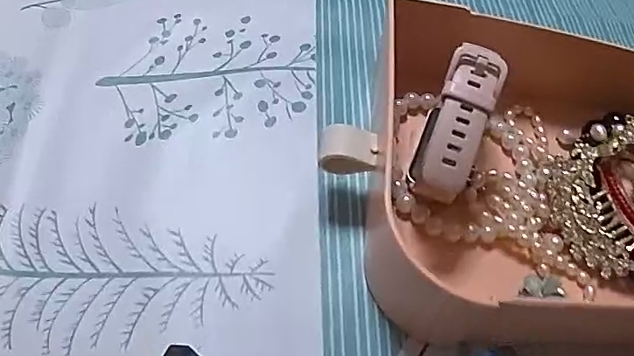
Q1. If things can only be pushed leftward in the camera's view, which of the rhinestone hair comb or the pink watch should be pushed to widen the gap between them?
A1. the pink watch

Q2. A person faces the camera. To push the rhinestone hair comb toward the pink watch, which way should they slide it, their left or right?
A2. right

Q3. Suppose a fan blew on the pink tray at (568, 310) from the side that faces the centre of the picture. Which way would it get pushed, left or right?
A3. right

